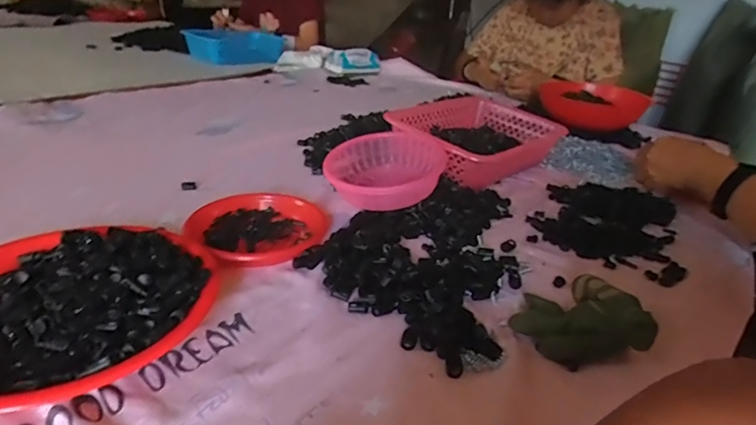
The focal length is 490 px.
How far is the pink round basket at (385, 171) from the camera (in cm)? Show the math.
Edge pixels: (322, 166), (446, 166)
Real size ≈ 18.1 cm
Size in pixels = 446 - 322 = 124 px
Depth = focal length · real size / size in pixels = 490 · 18.1 / 124 = 71.5 cm
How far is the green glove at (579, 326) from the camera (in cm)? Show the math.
Edge pixels: (515, 332), (637, 298)
Real size ≈ 12.1 cm
Size in pixels = √((637 - 515)² + (332 - 298)²) = 127 px
Depth = focal length · real size / size in pixels = 490 · 12.1 / 127 = 46.7 cm
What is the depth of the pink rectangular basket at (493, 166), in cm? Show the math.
Edge pixels: (383, 115), (540, 161)
Real size ≈ 30.0 cm
Size in pixels = √((540 - 383)² + (161 - 115)²) = 164 px
Depth = focal length · real size / size in pixels = 490 · 30.0 / 164 = 89.6 cm
